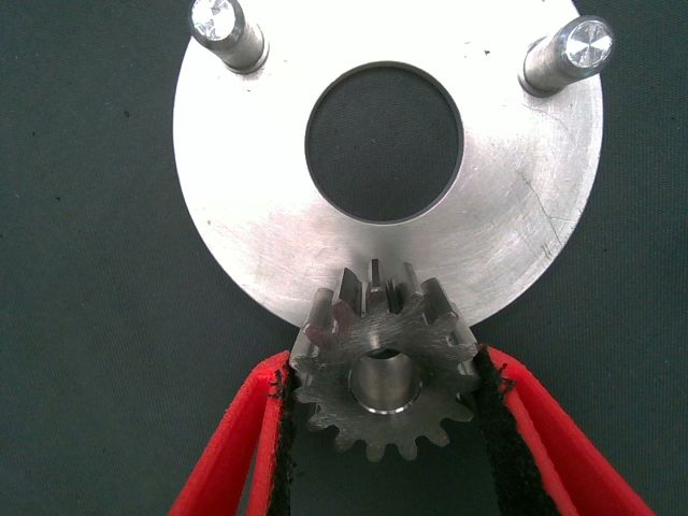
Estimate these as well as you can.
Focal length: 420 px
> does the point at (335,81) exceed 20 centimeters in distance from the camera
no
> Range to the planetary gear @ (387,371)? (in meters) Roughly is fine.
Maybe 0.10 meters.
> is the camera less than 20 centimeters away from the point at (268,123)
yes
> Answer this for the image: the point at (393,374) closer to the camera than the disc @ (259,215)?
yes
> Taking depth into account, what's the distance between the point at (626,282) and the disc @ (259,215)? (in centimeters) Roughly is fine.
approx 13 centimeters
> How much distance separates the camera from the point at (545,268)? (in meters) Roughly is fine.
That's 0.14 meters.
